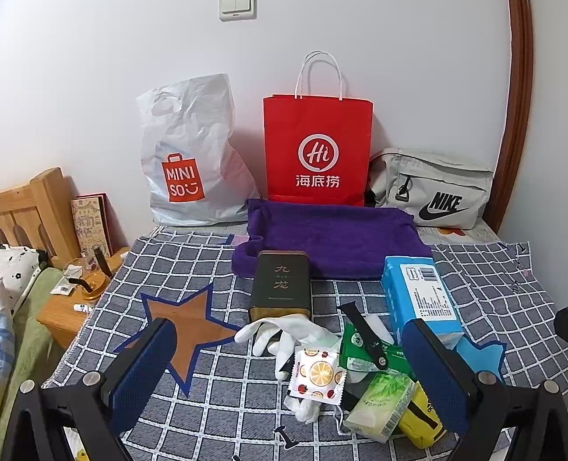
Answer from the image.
Prompt: how about the Miniso bag at [188, 159], is it farther than 70cm from the camera
True or false?
Response: false

Prompt: Which of these two is further from the camera: the white glove at [285, 334], the point at [122, 246]?
Response: The point at [122, 246] is more distant.

Prompt: How far does the point at [177, 362] lie from the point of view of this shot?
Response: Approximately 30.7cm.

Prompt: From the camera, how far is the dark tin box at [280, 285]?
Response: The dark tin box at [280, 285] sits about 35.5cm away.

Prompt: Taking the orange-print packet at [316, 375] as the closer one, how much farther is the point at [387, 70]?
Response: Estimated 28.9cm.

Prompt: Depth difference? the point at [446, 194] vs. the point at [234, 397].
Response: 28.7cm, approximately.

Prompt: depth of the checked cloth at [216, 412]
Response: I'd say 25.3cm.

Prompt: Where along the depth axis is the point at [343, 29], counting from the camera?
Response: The depth is 50.4cm.

